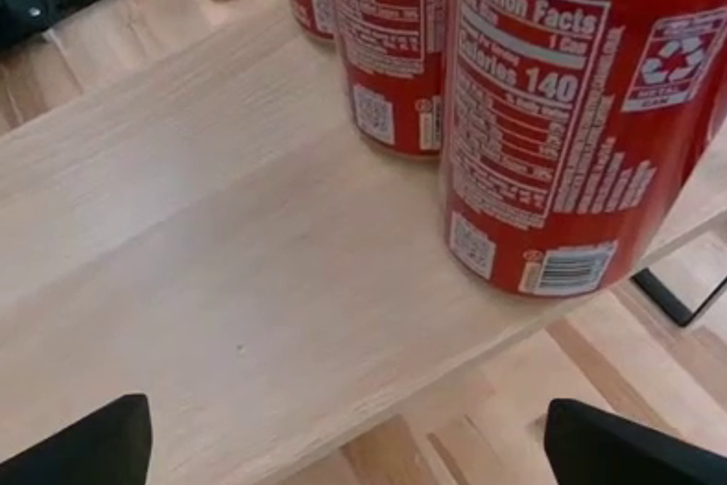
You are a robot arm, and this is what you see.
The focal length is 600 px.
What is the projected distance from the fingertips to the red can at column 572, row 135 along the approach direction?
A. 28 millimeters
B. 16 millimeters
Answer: A
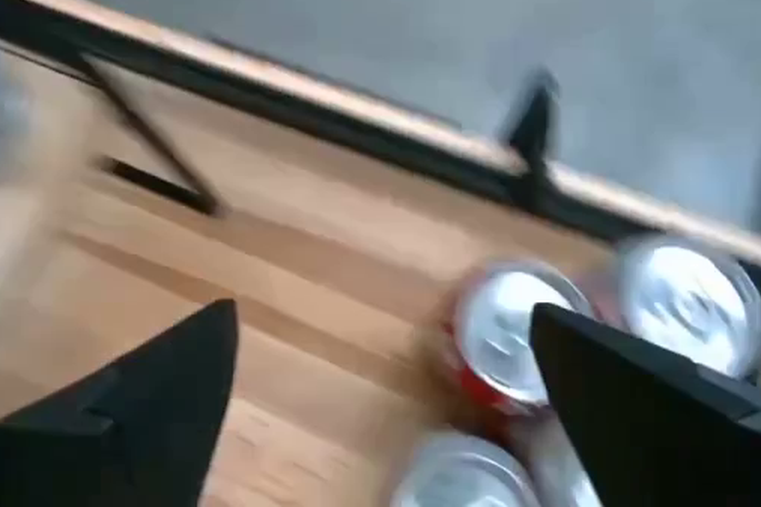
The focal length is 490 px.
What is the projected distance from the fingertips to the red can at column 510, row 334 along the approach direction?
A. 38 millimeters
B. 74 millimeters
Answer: B
